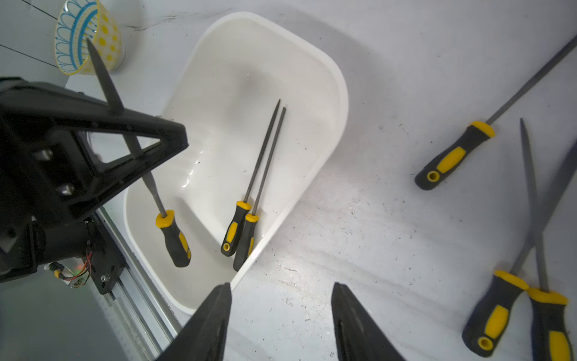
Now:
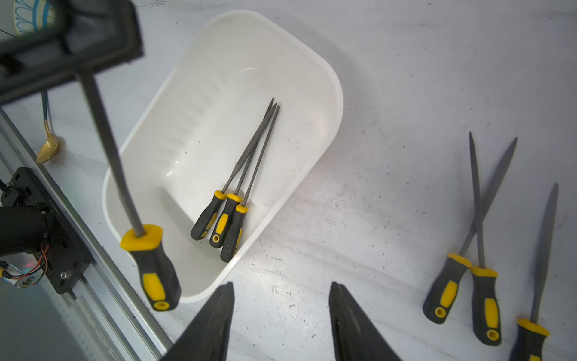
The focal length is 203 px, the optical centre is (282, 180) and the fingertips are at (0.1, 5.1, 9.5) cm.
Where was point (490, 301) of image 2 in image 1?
[556, 335]
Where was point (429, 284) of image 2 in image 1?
[470, 306]
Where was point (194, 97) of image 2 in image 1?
[201, 107]
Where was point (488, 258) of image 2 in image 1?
[553, 279]
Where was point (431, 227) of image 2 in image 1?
[471, 238]
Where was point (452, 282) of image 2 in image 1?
[501, 307]
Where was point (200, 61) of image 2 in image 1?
[202, 72]
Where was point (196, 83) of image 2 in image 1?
[201, 94]
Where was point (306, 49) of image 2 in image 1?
[303, 45]
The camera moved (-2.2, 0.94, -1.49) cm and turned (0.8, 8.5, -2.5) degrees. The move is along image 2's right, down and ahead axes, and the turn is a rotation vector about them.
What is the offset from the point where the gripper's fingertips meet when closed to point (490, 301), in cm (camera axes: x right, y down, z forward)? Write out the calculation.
Match in image 1: (556, 335)
Lens distortion: small
Without the rotation = (556, 335) rotated by (-0.8, -8.5, 2.5) degrees = (481, 324)
Parallax in y = 324 - 301 = 23 px
Pixels from centre = 324 - 180 = 144 px
Depth = (focal length * move down - pixels from centre * move ahead) / parallax = (203 * 0.94 - 144 * (-1.49)) / 23 = (190.82 - (-214.56)) / 23 = 405.38 / 23 = 17.6 cm
Right of the camera ≈ 18.2 cm
Down from the camera ≈ 9.8 cm
From the fingertips = (right, down, depth) - fingertips = (18.2, 9.8, 17.6) - (0.1, 5.1, 9.5) = (18.1, 4.7, 8.1) cm
Between the fingers? no
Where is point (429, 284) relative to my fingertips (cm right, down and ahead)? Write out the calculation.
Match in image 1: (470, 306)
Lens distortion: small
Without the rotation = (470, 306) rotated by (-0.8, -8.5, 2.5) degrees = (417, 302)
Parallax in y = 302 - 284 = 18 px
Pixels from centre = 302 - 180 = 122 px
Depth = (focal length * move down - pixels from centre * move ahead) / parallax = (203 * 0.94 - 122 * (-1.49)) / 18 = (190.82 - (-181.78)) / 18 = 372.6 / 18 = 20.7 cm
Right of the camera ≈ 15.1 cm
Down from the camera ≈ 9.9 cm
From the fingertips = (right, down, depth) - fingertips = (15.1, 9.9, 20.7) - (0.1, 5.1, 9.5) = (15.0, 4.8, 11.2) cm
Between the fingers? no
